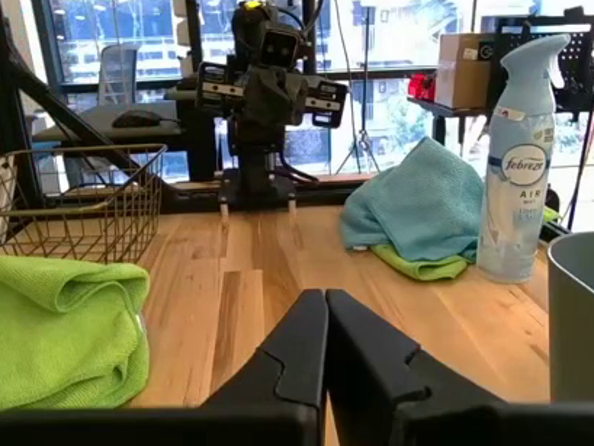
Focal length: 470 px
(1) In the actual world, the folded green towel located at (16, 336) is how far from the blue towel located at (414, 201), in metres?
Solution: Roughly 0.432 m.
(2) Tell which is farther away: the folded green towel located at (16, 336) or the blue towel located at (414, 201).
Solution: The blue towel.
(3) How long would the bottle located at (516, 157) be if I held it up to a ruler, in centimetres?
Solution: Roughly 23.8 cm.
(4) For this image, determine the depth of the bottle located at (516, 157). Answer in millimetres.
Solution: Roughly 453 mm.
